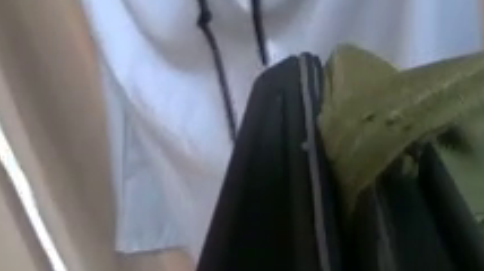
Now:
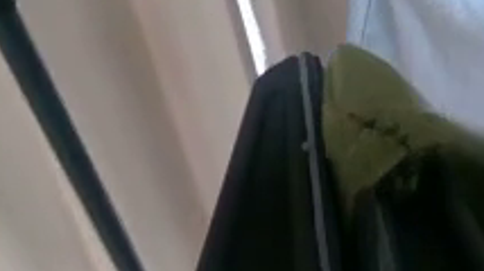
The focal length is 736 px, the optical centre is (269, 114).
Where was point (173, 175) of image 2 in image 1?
out of view
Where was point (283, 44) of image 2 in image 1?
[45, 182]
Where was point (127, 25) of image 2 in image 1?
out of view
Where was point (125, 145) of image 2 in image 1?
out of view
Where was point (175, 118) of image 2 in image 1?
out of view
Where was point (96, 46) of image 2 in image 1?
out of view
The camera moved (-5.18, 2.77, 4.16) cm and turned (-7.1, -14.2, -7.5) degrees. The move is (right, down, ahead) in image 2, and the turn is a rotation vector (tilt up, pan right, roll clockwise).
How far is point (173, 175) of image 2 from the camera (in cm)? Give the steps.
In image 1: out of view, so can't triangulate
Depth ≈ 83.1 cm
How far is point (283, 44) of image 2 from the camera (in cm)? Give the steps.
In image 1: (45, 182)
Lens distortion: small
Corrected for the turn = (45, 182) rotated by (7.1, 14.2, 7.5) degrees = (233, 73)
Disparity in x = 233 - 283 = -50 px
Pixels from centre = 233 - 269 = -36 px
Depth = (focal length × move right - pixels from centre × move ahead) / disparity = (736 × (-5.18) - (-36) × 4.16) / (-50) = (-3812.48 - (-149.76)) / (-50) = -3662.72 / (-50) = 73.3 cm
